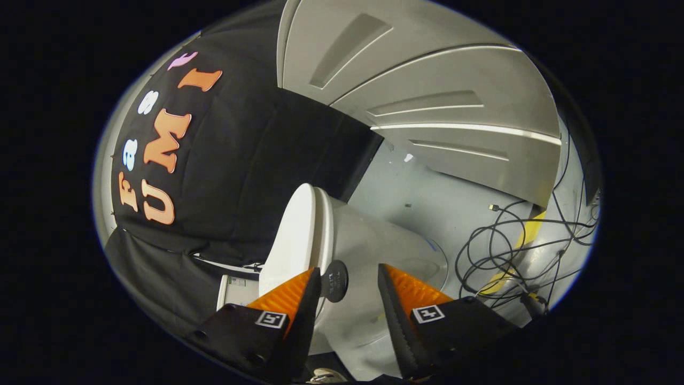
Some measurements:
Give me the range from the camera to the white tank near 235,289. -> The white tank near 235,289 sits about 42.6 centimetres away.
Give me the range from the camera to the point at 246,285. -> The point at 246,285 sits about 46.7 centimetres away.
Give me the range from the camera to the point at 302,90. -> The point at 302,90 sits about 31.6 centimetres away.
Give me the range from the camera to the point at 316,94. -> The point at 316,94 sits about 32.7 centimetres away.
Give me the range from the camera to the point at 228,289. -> The point at 228,289 sits about 41.0 centimetres away.
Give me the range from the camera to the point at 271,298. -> The point at 271,298 sits about 8.8 centimetres away.
